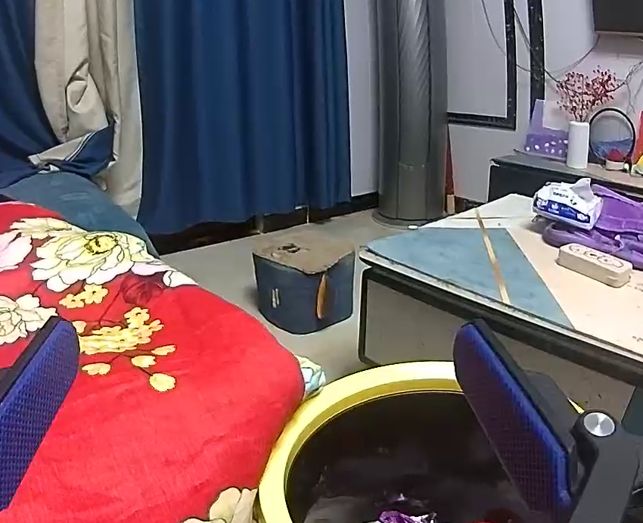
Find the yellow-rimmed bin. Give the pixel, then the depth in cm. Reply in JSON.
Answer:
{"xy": [391, 493], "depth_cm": 45.4}

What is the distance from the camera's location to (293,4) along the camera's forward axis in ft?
6.612

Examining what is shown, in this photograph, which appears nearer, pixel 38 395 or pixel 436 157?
pixel 38 395

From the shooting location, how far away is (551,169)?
1.687m

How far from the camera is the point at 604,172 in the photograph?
64.18 inches

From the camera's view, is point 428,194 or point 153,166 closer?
point 153,166

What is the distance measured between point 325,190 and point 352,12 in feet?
3.235

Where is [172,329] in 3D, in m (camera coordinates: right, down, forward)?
(-0.116, 0.056, 0.350)

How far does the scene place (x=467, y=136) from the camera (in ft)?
7.953

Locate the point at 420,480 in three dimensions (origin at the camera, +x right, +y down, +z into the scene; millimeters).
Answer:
(108, 233, 447)

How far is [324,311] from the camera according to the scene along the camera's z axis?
4.732 feet

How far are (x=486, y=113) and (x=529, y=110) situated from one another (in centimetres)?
26.2

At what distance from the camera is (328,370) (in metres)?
1.268

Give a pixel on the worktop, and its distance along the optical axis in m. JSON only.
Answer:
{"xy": [459, 266], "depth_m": 0.859}

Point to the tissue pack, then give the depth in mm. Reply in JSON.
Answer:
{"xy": [565, 204], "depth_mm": 930}

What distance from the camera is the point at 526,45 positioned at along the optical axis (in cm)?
197.9

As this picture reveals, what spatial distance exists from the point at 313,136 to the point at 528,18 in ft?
4.186

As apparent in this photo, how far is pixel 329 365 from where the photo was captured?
1292 mm

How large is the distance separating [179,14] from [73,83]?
56.4cm

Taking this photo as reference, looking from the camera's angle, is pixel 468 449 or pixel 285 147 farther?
pixel 285 147
